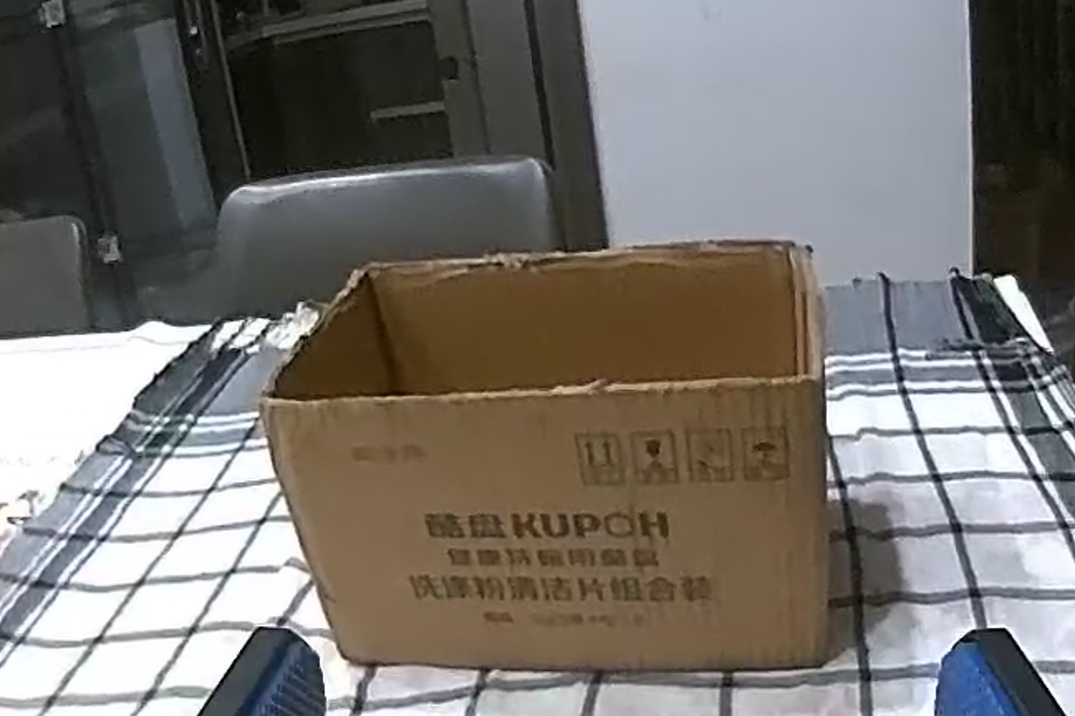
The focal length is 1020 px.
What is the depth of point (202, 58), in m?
1.683
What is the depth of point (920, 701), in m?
0.410
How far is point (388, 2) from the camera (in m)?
3.428
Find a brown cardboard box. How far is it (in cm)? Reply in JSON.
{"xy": [573, 458], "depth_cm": 39.5}
